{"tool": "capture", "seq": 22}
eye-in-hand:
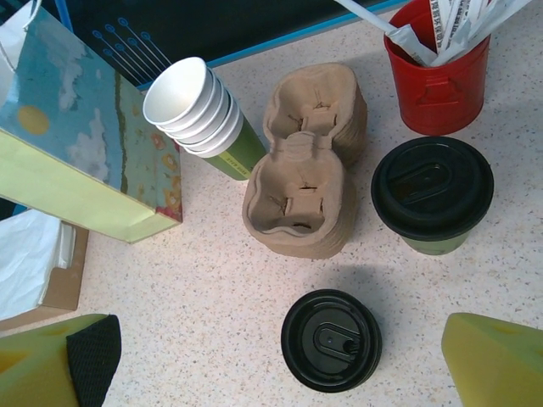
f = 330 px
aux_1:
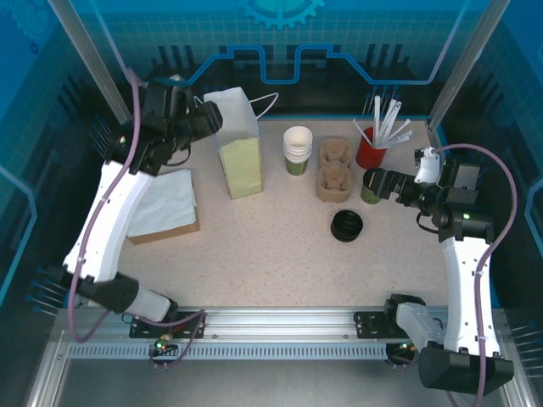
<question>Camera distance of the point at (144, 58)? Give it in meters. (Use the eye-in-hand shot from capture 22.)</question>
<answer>0.693 m</answer>
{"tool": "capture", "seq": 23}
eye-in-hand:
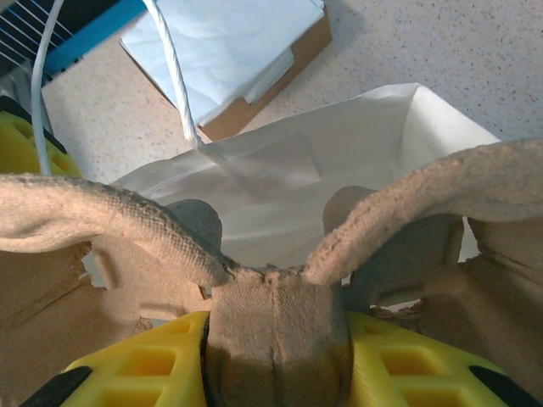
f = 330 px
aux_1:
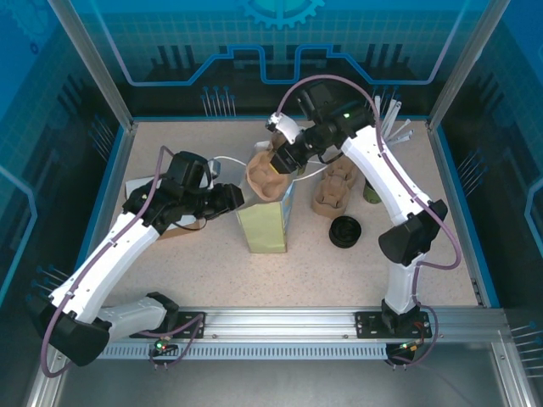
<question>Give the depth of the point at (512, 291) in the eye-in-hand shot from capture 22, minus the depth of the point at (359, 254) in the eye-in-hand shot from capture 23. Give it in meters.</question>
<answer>0.238 m</answer>
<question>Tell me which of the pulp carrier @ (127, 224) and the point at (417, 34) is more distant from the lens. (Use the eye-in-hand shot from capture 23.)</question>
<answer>The point at (417, 34)</answer>
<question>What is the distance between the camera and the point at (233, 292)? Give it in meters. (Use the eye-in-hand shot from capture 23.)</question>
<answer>0.065 m</answer>
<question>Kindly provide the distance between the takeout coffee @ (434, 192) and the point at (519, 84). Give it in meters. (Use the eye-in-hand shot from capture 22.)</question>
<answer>0.237 m</answer>
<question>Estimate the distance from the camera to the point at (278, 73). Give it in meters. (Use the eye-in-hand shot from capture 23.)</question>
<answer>0.403 m</answer>
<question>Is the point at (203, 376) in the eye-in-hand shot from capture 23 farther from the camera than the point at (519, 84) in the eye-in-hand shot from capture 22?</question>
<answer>No</answer>
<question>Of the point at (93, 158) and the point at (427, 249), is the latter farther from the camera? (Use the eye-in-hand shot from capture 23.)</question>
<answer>No</answer>
